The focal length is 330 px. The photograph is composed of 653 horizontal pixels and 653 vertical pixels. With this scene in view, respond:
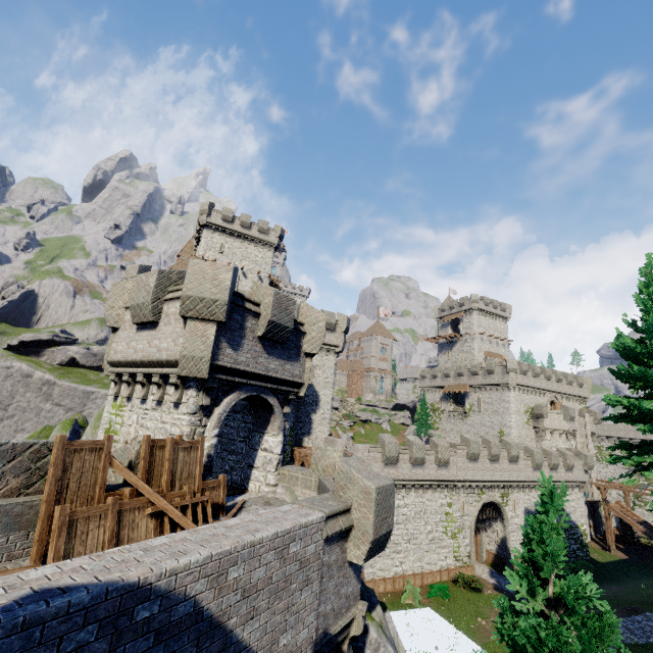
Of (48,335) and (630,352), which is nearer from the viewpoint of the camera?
(630,352)

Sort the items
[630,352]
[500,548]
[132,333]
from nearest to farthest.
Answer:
[132,333]
[630,352]
[500,548]

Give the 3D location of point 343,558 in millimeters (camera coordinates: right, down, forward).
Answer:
(412, 5688, 8000)

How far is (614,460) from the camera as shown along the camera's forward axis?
14102 mm

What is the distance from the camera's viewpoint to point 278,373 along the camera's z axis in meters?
12.5

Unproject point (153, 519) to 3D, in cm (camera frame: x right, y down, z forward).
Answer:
(-397, 444, 750)

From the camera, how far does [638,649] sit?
2164 centimetres

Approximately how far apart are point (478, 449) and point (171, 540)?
109 feet

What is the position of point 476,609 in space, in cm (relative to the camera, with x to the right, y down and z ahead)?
(1146, 2156, 2486)

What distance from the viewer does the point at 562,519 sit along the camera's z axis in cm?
794

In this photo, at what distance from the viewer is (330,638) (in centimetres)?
718

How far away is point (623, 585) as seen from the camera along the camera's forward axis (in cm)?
3089

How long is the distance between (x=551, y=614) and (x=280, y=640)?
601cm

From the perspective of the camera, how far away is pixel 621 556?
39.8 m

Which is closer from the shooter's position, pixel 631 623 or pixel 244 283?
pixel 631 623

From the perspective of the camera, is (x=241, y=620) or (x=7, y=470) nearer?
(x=241, y=620)

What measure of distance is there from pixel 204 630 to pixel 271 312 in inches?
336

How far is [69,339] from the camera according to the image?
62281mm

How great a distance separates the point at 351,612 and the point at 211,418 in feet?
21.0

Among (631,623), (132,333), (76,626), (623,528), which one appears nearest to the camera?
(76,626)

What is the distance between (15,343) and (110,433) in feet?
208

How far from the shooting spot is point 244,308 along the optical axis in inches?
445

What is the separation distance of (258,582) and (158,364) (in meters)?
7.28
